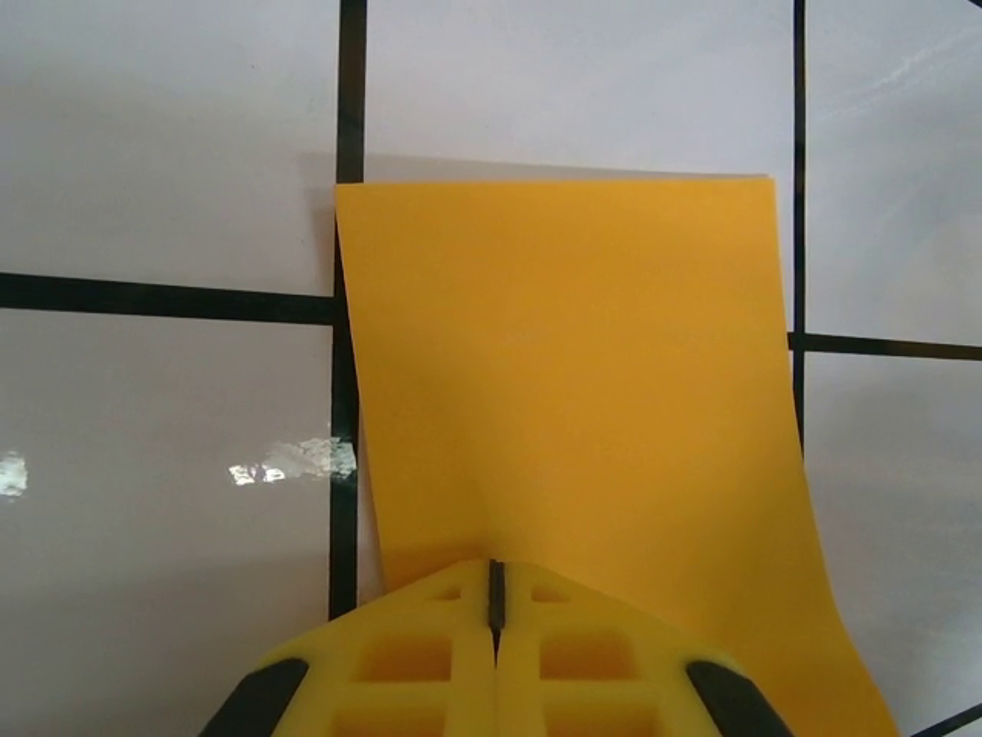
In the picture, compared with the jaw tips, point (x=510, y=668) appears lower.
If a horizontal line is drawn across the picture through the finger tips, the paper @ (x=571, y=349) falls above it.
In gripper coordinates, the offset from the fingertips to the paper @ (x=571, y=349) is 0.01 metres to the right, 0.03 metres up and 0.03 metres forward.
